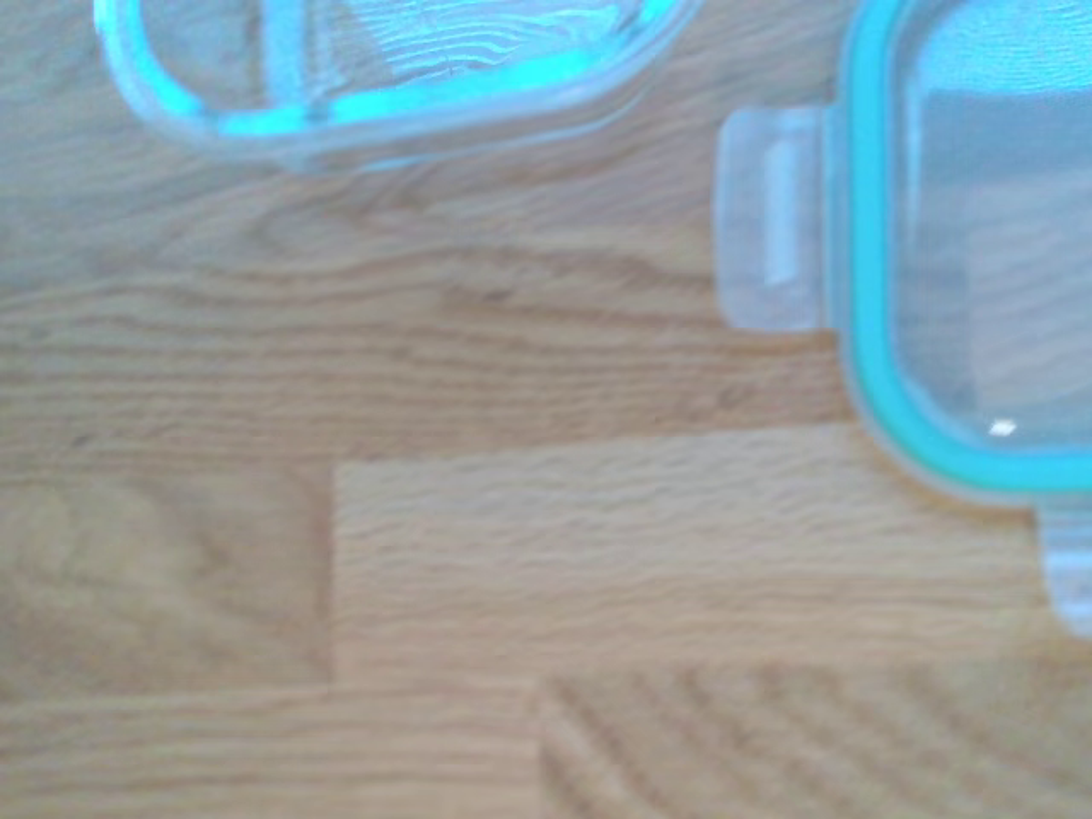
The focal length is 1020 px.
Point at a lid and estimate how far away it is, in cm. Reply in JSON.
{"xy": [285, 81], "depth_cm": 26.1}
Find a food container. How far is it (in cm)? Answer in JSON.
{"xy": [908, 217], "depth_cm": 23.2}
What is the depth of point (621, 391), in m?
0.238
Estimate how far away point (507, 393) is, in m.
0.243
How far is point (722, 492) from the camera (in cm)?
23.2
